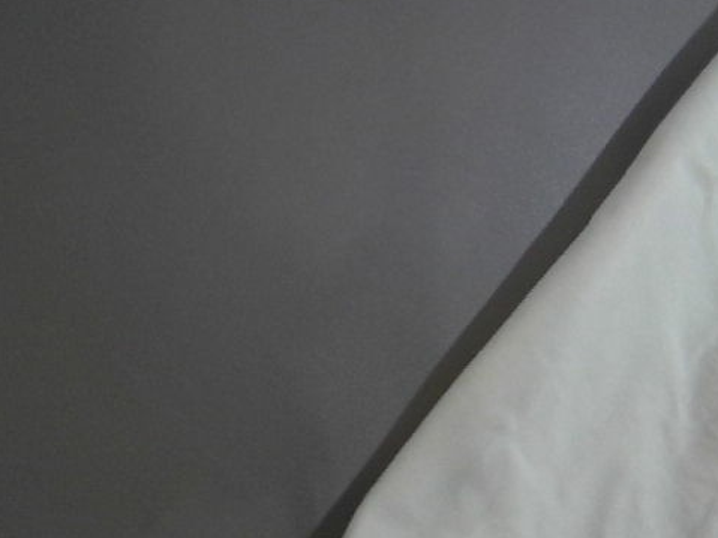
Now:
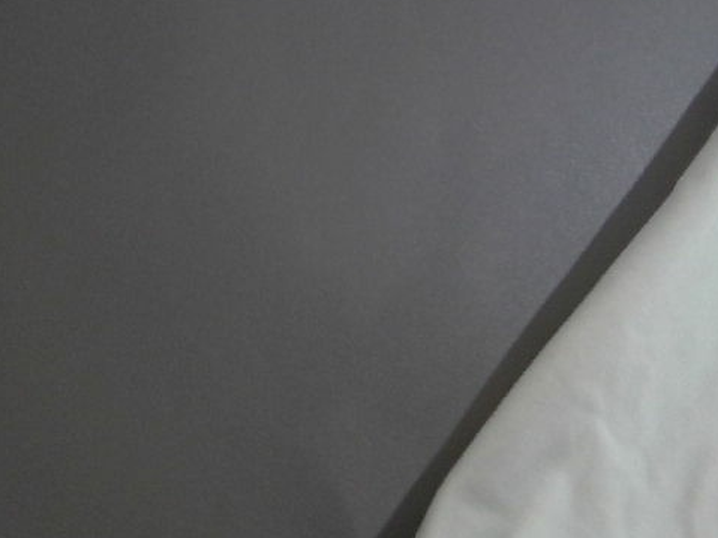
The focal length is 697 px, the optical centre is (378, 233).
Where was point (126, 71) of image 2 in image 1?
[60, 109]
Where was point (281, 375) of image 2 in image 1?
[205, 400]
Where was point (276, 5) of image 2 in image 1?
[208, 47]
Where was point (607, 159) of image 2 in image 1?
[526, 194]
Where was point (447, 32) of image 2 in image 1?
[374, 73]
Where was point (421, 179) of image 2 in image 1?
[346, 213]
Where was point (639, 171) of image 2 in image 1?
[556, 205]
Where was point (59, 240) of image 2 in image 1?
out of view
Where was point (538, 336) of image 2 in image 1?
[457, 362]
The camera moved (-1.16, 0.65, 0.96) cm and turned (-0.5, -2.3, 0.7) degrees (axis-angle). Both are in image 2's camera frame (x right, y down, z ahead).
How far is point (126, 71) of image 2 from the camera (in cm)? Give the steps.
Same point in image 1: (60, 109)
Lens distortion: small
With the camera's turn undone = (60, 109) rotated by (0.5, 2.3, -0.7) degrees = (91, 109)
Parallax in y = 109 − 71 = 38 px
Pixels from centre = 109 − 233 = -124 px
Depth = (focal length × move down − pixels from centre × move ahead) ÷ parallax = (697 × 0.65 − (-124) × 0.96) ÷ 38 = (453.05 − (-119.04)) ÷ 38 = 572.09 ÷ 38 = 15.1 cm
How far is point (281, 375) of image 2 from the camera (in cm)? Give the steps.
Same point in image 1: (205, 400)
Lens distortion: small
With the camera's turn undone = (205, 400) rotated by (0.5, 2.3, -0.7) degrees = (237, 394)
Parallax in x = 237 − 281 = -44 px
Pixels from centre = 237 − 378 = -141 px
Depth = (focal length × move right − pixels from centre × move ahead) ÷ parallax = (697 × (-1.16) − (-141) × 0.96) ÷ (-44) = (-808.52 − (-135.36)) ÷ (-44) = -673.16 ÷ (-44) = 15.3 cm
